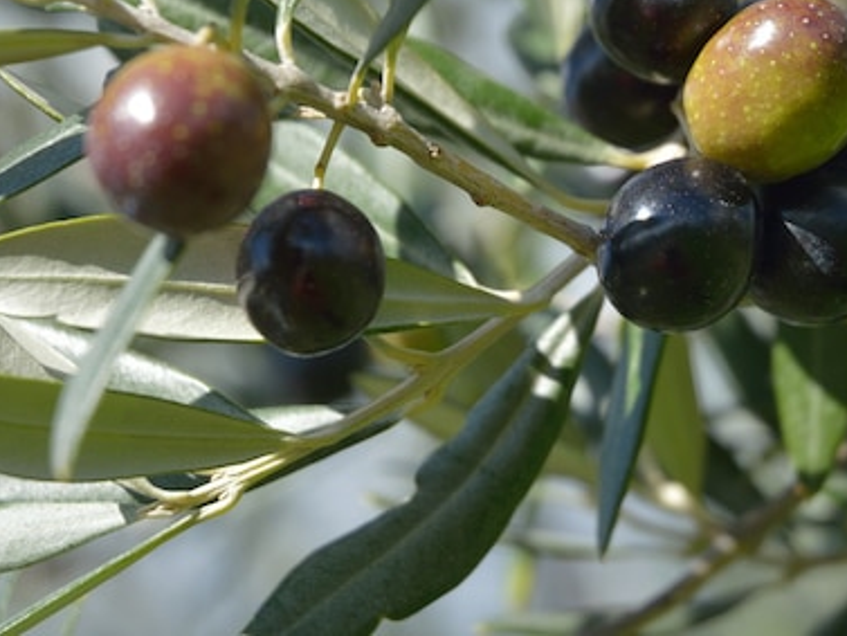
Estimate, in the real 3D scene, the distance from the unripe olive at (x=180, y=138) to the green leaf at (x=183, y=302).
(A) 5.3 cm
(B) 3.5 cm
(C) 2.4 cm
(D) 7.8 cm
(A) 5.3 cm
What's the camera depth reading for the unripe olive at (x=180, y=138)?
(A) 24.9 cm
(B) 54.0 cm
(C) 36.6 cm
(A) 24.9 cm
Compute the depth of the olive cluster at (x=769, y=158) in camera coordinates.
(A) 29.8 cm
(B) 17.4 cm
(A) 29.8 cm
